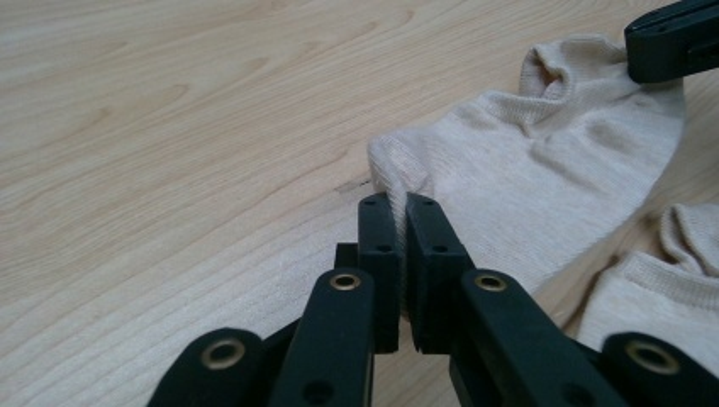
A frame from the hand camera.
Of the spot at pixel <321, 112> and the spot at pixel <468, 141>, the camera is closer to the spot at pixel <468, 141>.
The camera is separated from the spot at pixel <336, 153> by 186 millimeters.
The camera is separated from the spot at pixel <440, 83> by 223 millimeters.
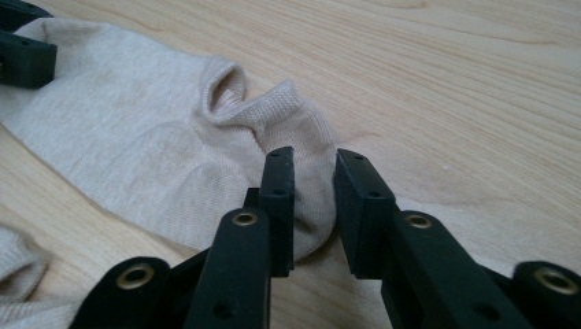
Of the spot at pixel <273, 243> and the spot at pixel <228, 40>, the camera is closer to the spot at pixel <273, 243>.
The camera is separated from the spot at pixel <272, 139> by 112 millimeters.
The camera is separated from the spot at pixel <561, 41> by 145 millimeters.
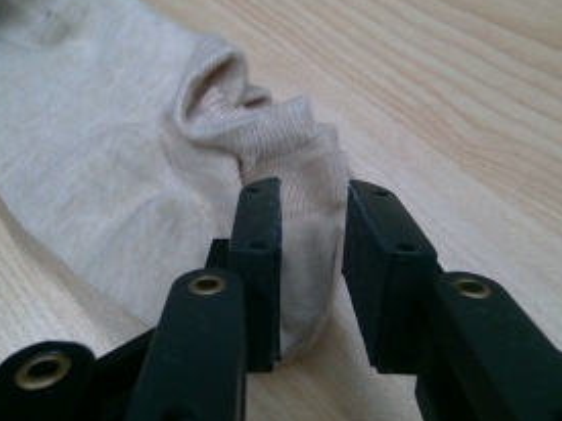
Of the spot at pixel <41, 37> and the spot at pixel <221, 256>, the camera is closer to the spot at pixel <221, 256>.
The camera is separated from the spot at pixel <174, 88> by 127 millimeters.
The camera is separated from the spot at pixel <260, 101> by 147 millimeters.
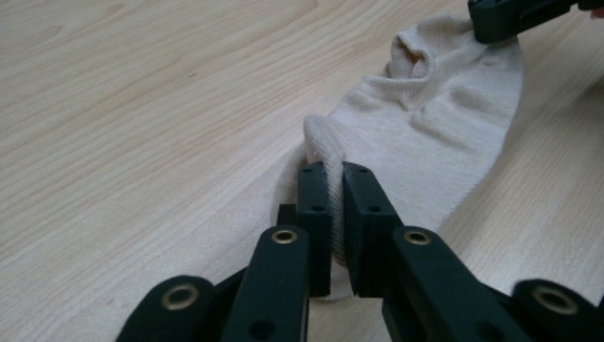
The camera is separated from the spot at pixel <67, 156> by 173 millimeters.
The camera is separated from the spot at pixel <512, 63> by 170 millimeters.
